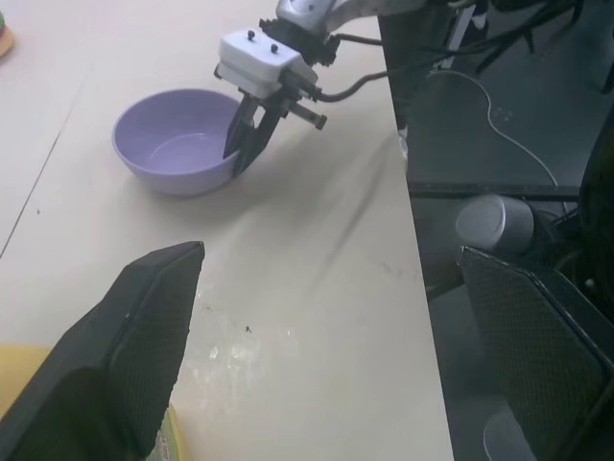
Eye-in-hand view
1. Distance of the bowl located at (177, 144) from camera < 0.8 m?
Yes
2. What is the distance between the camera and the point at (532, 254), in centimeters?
42.0 cm, roughly.
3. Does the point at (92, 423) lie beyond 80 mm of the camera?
No
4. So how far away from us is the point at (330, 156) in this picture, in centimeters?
39.8 cm or so.
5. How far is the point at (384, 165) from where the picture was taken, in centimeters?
The depth is 39.3 cm.
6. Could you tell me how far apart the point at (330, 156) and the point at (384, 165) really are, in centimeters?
roughly 5.7 cm
